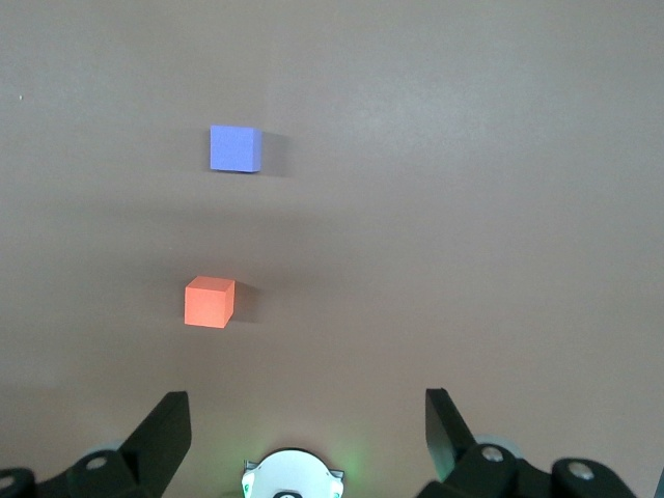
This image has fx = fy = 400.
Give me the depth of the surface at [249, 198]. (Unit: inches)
24.9
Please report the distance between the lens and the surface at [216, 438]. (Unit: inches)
29.3
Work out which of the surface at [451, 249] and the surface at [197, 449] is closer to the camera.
surface at [451, 249]
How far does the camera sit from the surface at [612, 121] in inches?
23.1
